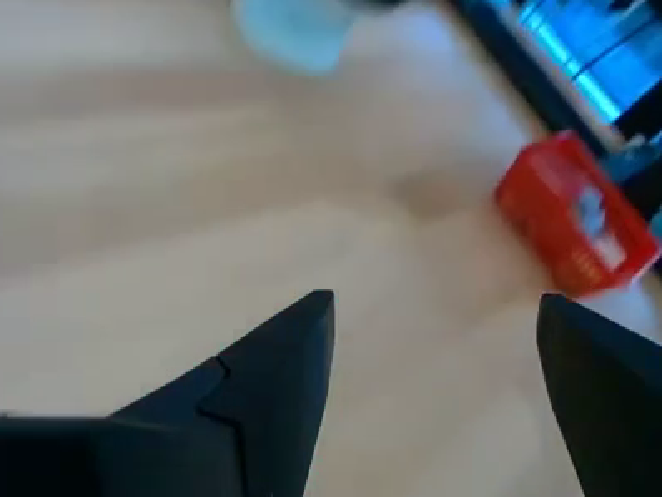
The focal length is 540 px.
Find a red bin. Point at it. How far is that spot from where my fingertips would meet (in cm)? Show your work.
Where the fingertips would meet: pixel (434, 315), depth ≈ 11.0 cm
Red bin: pixel (576, 216), depth ≈ 47.6 cm
Forward = object depth - fingertip depth = 47.6 - 11.0 = 36.6 cm
Right of the fingertips ≈ 16.0 cm
Down from the fingertips ≈ -2.3 cm
Total distance = sqrt(forward^2 + right^2 + down^2) = sqrt(36.6^2 + 16.0^2 + (-2.3)^2) = 40.0 cm
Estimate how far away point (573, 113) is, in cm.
69.9
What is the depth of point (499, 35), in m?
0.718
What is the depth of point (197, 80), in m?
0.404
